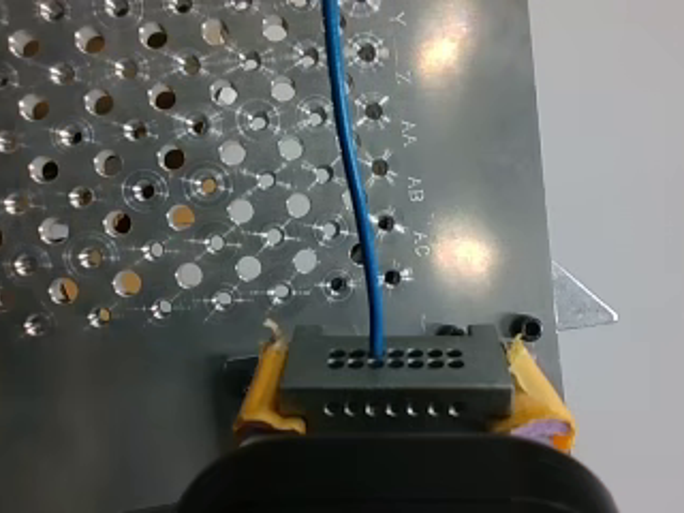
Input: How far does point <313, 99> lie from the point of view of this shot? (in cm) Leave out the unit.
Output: 22.7
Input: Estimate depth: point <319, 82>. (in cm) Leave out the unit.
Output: 22.7
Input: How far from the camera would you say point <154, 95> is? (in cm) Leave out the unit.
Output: 22.3
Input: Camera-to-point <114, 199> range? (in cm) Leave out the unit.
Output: 22.1
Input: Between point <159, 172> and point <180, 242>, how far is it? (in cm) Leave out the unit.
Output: 2.5
